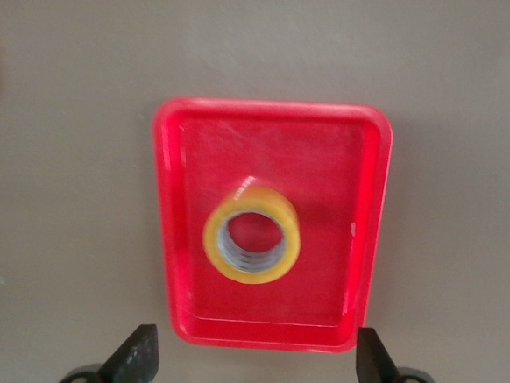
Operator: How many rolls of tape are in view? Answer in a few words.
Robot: Just one roll.
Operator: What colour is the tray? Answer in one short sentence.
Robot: The tray is red.
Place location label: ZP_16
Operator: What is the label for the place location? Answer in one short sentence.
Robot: The place location label is ZP_16.
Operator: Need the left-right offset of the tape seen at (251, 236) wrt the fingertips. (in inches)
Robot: 1.1 to the left
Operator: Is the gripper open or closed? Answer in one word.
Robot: Open
